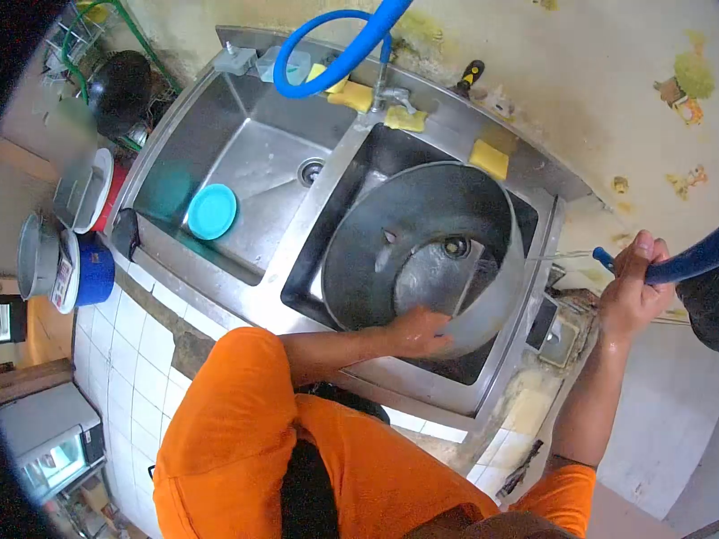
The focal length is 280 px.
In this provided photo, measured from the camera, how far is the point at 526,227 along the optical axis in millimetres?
630

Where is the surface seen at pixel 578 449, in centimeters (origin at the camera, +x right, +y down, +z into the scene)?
(27.1, 23.6, 21.2)

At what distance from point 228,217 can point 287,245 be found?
42.3 cm

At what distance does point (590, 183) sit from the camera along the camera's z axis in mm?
505

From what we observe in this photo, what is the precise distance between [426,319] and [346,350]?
13.5cm

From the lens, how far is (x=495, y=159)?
61.1 cm

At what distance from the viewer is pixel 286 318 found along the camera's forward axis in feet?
1.867

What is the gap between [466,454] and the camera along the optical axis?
1.405 metres

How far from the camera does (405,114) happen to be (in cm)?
61.1

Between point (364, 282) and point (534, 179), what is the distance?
568mm

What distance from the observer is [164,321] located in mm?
1380

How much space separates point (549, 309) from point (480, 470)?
1.231 metres

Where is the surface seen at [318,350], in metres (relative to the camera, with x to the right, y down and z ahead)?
(-0.059, 0.113, 0.375)

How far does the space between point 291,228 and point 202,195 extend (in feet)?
1.786

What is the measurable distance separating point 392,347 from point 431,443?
1411 mm

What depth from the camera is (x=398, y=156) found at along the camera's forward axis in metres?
0.854

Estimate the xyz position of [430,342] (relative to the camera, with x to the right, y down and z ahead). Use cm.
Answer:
(11.5, 12.0, 43.0)

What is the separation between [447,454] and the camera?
1386 mm
